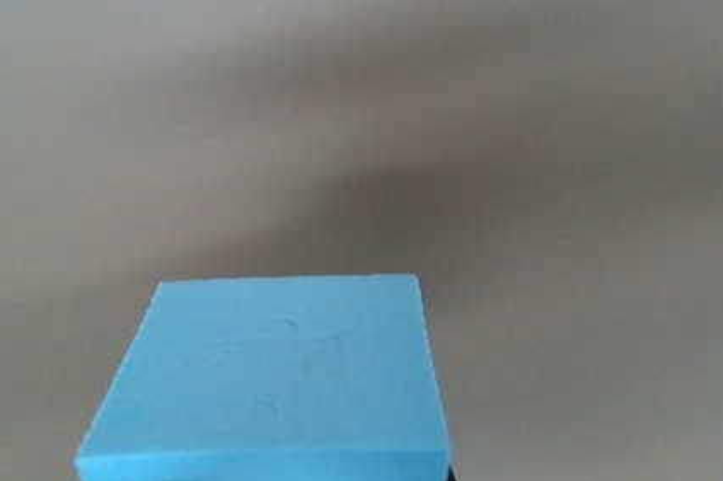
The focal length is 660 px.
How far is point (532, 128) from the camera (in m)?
0.303
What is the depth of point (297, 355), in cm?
13.6
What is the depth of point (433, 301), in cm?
33.3
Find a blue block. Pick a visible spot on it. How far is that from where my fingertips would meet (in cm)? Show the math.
Where the fingertips would meet: at (289, 460), depth: about 16.4 cm
Blue block: at (263, 459), depth: about 11.5 cm
Forward = object depth - fingertip depth = 11.5 - 16.4 = -4.9 cm
Right of the fingertips: about -0.1 cm
Down from the fingertips: about -1.9 cm
Straight-line distance = sqrt(forward^2 + right^2 + down^2) = sqrt((-4.9)^2 + (-0.1)^2 + (-1.9)^2) = 5.3 cm
